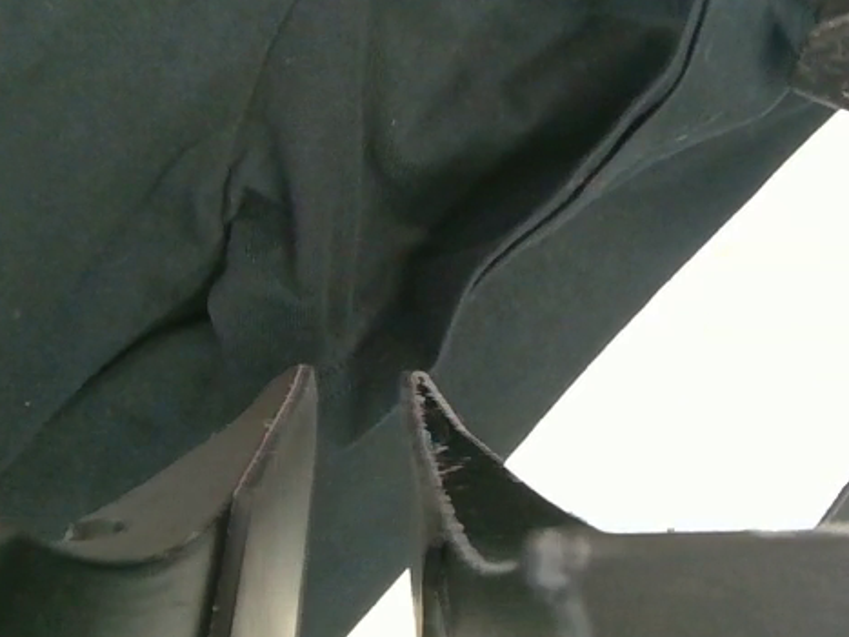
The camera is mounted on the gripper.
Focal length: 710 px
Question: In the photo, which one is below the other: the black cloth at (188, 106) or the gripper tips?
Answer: The gripper tips.

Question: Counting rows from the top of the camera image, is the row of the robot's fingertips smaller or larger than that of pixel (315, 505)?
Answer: Smaller.

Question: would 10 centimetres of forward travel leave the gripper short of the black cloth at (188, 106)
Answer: No.

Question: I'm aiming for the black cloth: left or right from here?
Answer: Left.

